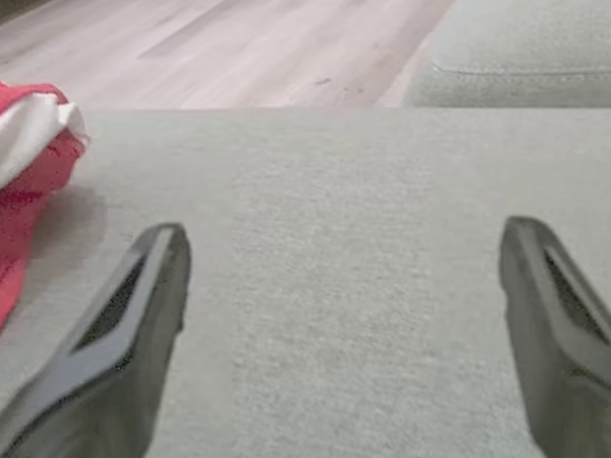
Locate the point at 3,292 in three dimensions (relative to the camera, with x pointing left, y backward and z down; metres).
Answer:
(0.124, -0.323, 0.026)

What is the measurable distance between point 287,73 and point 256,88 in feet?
0.252

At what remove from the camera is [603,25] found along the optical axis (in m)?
0.547

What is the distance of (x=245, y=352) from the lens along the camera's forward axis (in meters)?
0.262

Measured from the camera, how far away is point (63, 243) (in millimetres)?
358

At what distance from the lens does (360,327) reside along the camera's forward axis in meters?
0.259

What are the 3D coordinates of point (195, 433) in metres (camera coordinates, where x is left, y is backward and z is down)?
(0.033, -0.238, 0.062)

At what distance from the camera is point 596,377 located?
0.260ft

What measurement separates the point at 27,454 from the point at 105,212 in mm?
311

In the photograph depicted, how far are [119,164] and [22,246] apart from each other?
92mm

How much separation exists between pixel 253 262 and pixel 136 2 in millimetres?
2267

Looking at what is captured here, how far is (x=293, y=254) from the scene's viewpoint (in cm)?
30.6

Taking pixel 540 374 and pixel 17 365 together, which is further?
pixel 17 365

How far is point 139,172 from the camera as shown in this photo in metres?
0.417

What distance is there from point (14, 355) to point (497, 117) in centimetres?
25.9

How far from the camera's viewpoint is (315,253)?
30.4cm

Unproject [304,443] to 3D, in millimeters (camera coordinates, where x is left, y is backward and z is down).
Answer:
(0, -224, 61)

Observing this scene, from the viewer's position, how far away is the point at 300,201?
34.6 cm

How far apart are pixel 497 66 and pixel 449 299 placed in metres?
0.348
